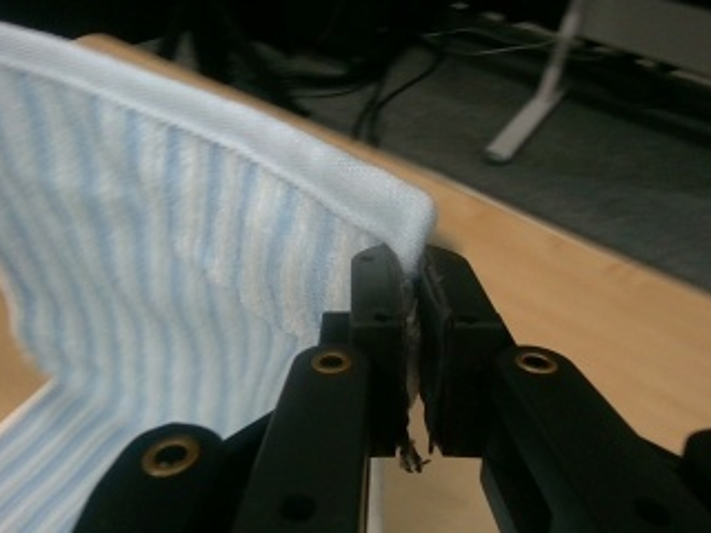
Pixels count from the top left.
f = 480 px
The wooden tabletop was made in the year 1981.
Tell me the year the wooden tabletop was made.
1981
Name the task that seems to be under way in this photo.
Lifting or folding a striped towel
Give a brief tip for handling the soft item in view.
Grip it firmly by a corner or edge
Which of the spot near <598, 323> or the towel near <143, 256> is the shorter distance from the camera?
the towel
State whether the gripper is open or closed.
The gripper is closed.
